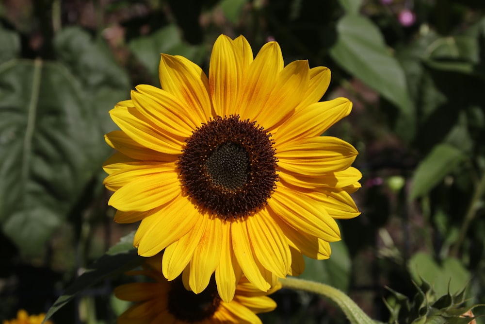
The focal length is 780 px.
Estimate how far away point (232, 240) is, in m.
0.387
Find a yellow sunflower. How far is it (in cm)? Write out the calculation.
Location: (232, 167)
Edges: (107, 173), (354, 159)
Size in the image = sqrt((354 - 107)**2 + (173 - 159)**2) = 247 px
Physical size ~ 12.1 cm
Distance from the camera = focal length * physical size / size in the image = 780 * 12.1 / 247 = 38.2 cm
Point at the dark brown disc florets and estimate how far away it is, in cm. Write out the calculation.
Location: (229, 166)
Edges: (209, 121), (250, 213)
Size in the image = sqrt((250 - 209)**2 + (213 - 121)**2) = 101 px
Physical size ~ 5.2 cm
Distance from the camera = focal length * physical size / size in the image = 780 * 5.2 / 101 = 40.2 cm
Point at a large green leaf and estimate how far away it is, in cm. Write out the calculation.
Location: (370, 59)
Edges: (339, 20), (411, 112)
Size in the image = sqrt((411 - 339)**2 + (112 - 20)**2) = 117 px
Physical size ~ 8.6 cm
Distance from the camera = focal length * physical size / size in the image = 780 * 8.6 / 117 = 57.3 cm
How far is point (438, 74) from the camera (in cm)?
63.2
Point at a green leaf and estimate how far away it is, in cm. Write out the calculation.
Location: (93, 75)
Edges: (73, 26), (104, 158)
Size in the image = sqrt((104 - 73)**2 + (158 - 26)**2) = 136 px
Physical size ~ 10.6 cm
Distance from the camera = focal length * physical size / size in the image = 780 * 10.6 / 136 = 60.8 cm
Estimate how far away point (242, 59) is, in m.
0.380
